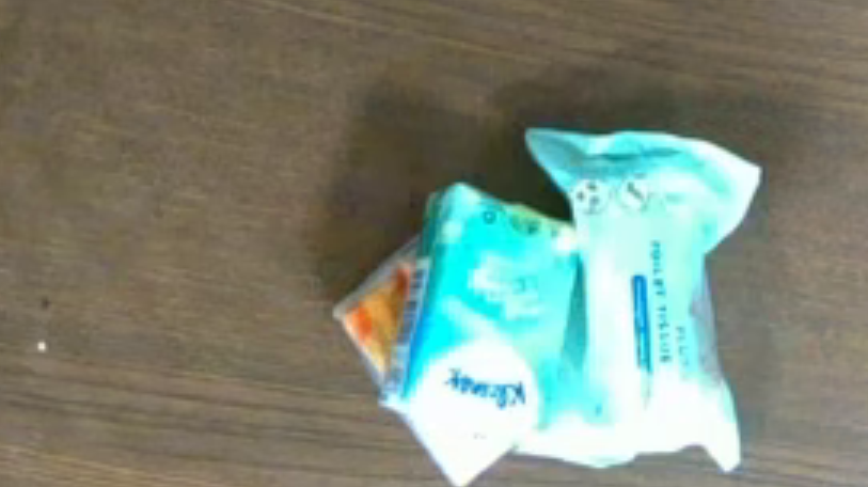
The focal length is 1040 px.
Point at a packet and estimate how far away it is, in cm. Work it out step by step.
Pixel: (661, 190)
Endpoints: (629, 455), (643, 132)
Size in the image = sqrt((643 - 629)^2 + (455 - 132)^2) = 323 px
Real size: about 11.1 cm
Depth = focal length * real size / size in the image = 1040 * 11.1 / 323 = 35.7 cm
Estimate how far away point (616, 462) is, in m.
0.38
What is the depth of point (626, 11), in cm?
39.9
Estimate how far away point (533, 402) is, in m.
0.34
